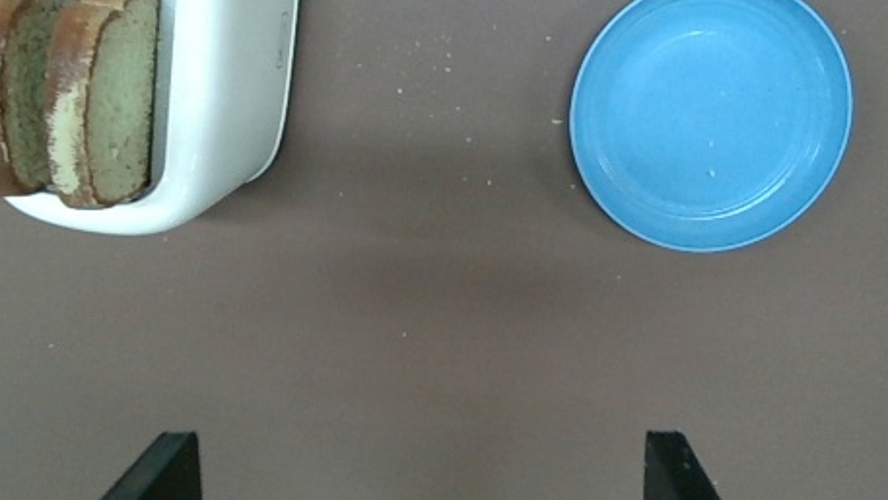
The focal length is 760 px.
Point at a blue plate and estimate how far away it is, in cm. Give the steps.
Position in the image: (714, 113)
Endpoints: (568, 113), (852, 113)
Apparent size = 852 - 568 = 284 px
Actual size ≈ 20.0 cm
Depth = focal length × actual size / apparent size = 760 × 20.0 / 284 = 53.5 cm
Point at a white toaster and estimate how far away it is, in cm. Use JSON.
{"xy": [236, 18], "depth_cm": 41.0}
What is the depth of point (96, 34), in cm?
32.7
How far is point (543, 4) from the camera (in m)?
0.537
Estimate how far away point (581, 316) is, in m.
0.590
